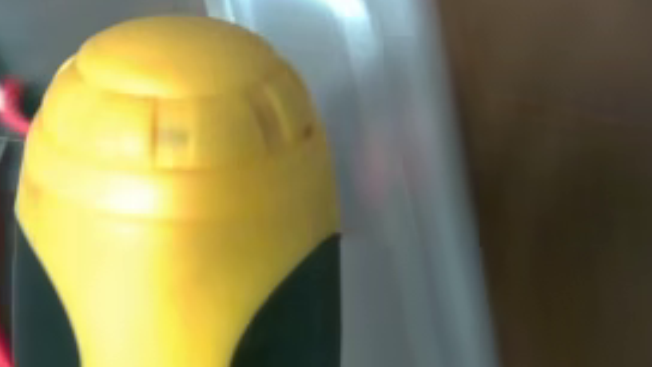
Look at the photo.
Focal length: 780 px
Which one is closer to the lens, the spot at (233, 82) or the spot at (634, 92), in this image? the spot at (233, 82)
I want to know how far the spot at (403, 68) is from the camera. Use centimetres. 25.4 cm
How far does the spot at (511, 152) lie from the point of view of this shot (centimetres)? 26.8 cm
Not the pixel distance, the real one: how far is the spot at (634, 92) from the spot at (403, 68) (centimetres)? 8.0 cm
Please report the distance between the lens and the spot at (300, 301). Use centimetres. 7.2 cm
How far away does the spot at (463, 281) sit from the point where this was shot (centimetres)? 26.5 cm
